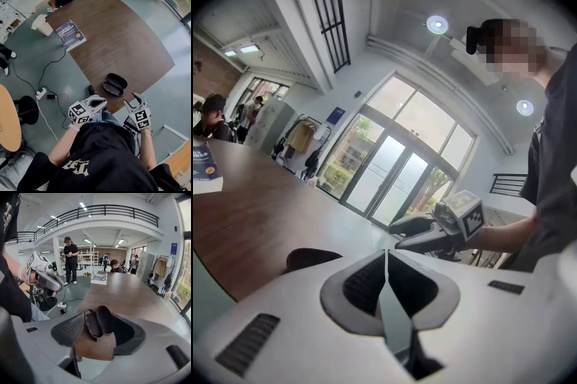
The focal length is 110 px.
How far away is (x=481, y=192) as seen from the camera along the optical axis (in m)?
3.117

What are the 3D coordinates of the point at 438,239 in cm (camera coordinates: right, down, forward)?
(9.7, 8.6, 18.7)

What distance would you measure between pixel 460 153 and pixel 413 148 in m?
1.724

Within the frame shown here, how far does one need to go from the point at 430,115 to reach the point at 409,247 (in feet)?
13.235

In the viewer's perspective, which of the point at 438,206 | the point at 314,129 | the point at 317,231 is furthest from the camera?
the point at 314,129

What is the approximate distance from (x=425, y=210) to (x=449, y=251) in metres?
3.281

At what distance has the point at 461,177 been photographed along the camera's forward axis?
3094mm

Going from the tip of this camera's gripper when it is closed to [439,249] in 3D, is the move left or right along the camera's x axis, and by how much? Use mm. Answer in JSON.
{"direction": "right", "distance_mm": 95}

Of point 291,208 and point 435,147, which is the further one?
point 435,147

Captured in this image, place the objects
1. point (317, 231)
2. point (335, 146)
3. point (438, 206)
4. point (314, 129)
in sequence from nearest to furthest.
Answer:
point (438, 206) → point (317, 231) → point (314, 129) → point (335, 146)

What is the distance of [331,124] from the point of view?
2.430 meters

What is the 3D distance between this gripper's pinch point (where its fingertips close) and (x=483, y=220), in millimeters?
200

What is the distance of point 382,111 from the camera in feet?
9.436

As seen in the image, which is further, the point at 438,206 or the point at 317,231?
the point at 317,231

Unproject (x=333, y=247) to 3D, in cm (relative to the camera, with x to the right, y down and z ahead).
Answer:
(-19.4, 20.5, 37.4)

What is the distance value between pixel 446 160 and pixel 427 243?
3.622 metres

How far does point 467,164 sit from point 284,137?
5126 millimetres

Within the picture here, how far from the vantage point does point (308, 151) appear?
240.2 cm

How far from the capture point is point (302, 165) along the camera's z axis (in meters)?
2.419

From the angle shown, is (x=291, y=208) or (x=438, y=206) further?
(x=291, y=208)

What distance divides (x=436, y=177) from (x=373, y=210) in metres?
2.119

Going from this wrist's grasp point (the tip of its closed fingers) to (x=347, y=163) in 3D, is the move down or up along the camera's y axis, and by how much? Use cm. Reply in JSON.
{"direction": "up", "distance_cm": 81.0}

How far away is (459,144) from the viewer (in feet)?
10.602

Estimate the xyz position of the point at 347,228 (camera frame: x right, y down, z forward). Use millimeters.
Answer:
(-201, 197, 580)

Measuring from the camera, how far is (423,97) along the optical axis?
9.686 ft

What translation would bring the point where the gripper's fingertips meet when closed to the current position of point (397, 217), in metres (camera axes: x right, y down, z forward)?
(0.368, 0.664, 3.055)

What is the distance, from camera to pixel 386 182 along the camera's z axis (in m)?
3.050
